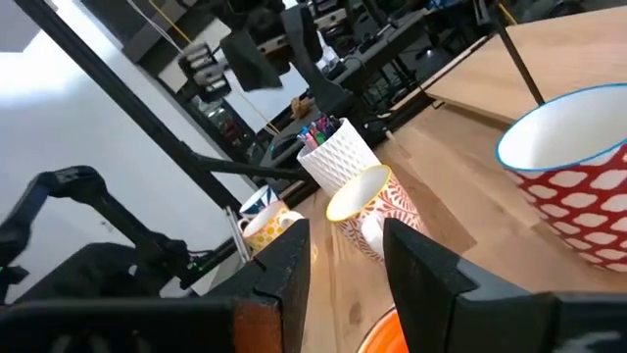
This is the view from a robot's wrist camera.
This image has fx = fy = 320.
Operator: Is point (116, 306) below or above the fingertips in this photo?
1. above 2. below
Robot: 2
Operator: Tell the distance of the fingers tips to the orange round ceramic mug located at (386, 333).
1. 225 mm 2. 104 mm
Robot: 2
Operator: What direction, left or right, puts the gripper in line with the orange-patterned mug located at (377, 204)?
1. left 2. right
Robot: 2
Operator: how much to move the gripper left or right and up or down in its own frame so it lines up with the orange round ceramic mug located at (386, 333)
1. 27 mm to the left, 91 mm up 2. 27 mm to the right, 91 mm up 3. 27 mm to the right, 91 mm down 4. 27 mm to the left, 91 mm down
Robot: 3
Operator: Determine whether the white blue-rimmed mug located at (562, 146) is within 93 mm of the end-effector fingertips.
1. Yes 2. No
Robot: 2
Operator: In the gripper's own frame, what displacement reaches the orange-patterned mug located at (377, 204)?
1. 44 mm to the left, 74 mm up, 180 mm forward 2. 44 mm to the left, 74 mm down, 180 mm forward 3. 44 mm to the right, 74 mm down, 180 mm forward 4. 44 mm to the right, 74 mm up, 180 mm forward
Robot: 3
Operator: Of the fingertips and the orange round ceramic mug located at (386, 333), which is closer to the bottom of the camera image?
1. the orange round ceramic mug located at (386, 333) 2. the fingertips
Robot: 1
